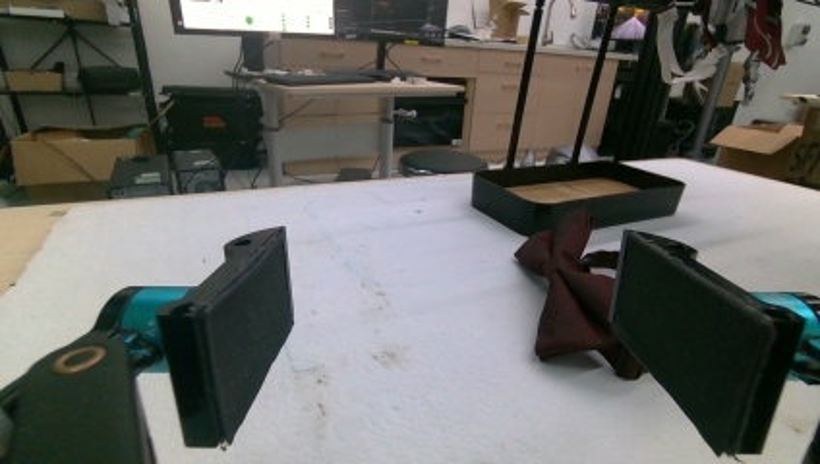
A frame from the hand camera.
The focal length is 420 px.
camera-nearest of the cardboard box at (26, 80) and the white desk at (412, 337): the white desk
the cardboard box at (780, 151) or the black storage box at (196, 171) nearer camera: the black storage box
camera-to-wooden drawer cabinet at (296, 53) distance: 234 cm
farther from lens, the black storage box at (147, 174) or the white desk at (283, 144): the white desk
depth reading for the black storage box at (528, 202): 33 cm
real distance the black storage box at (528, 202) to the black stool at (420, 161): 113 cm
